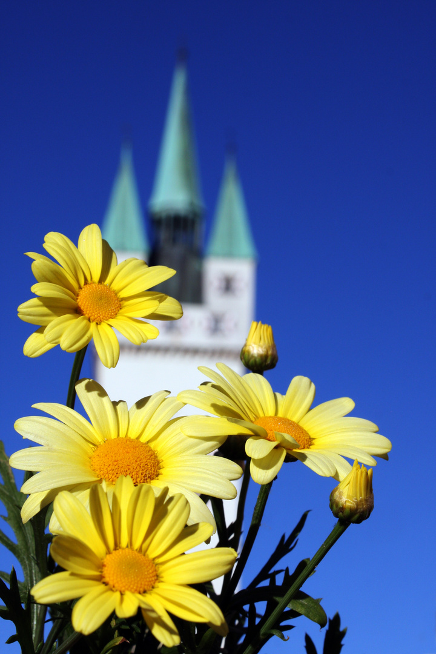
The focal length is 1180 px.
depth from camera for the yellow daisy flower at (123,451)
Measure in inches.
13.1 inches

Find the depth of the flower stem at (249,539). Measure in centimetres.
33.5 centimetres

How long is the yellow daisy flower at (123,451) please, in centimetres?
6.3 centimetres

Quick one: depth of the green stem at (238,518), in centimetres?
34.0 centimetres

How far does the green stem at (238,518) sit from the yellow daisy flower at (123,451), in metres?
0.039 metres

